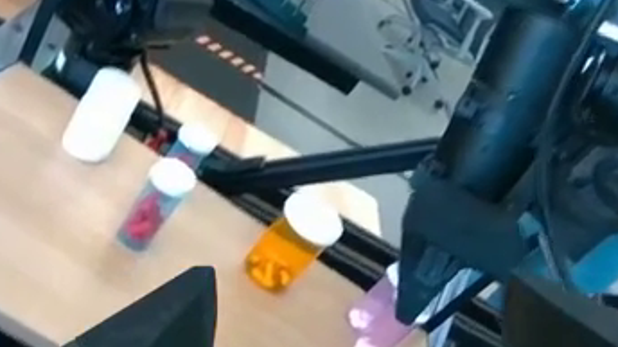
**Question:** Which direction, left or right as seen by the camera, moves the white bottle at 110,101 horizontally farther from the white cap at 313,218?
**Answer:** Left

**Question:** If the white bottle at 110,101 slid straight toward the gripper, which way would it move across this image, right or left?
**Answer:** Right

